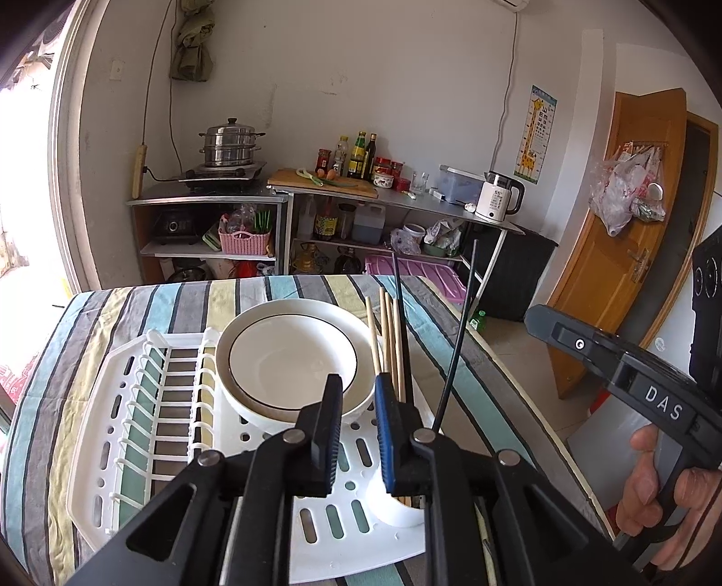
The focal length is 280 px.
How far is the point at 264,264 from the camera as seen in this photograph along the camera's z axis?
4.292 ft

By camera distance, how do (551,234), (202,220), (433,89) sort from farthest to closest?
(551,234) > (433,89) > (202,220)

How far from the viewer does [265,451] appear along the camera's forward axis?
0.066 m

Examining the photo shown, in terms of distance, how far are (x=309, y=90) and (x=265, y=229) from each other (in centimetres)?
78.1

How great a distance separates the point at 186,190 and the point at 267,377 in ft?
3.582

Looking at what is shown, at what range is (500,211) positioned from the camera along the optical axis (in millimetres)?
1133

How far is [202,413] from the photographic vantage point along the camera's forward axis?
0.229m

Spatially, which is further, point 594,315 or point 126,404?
point 594,315

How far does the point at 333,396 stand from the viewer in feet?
0.324

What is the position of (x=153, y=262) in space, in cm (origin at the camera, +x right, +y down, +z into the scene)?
(-102.5, -16.8, 110.0)

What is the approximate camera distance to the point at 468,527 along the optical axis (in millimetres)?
40

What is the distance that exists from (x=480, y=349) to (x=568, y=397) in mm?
1460

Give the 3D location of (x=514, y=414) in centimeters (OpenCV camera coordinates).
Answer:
(20.8, 16.0, 30.6)

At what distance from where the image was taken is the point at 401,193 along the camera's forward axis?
127.2 cm

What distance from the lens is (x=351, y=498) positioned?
0.194 meters

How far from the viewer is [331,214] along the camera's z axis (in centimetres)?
137.2

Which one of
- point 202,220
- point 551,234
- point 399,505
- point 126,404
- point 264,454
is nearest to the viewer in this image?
point 264,454

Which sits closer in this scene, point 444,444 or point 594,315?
point 444,444

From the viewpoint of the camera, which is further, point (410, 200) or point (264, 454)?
point (410, 200)

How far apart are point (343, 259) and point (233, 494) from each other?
152.3cm

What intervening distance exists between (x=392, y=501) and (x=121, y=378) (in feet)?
1.046

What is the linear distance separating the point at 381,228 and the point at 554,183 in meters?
1.358

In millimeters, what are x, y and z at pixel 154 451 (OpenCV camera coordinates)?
(-197, 148, 179)
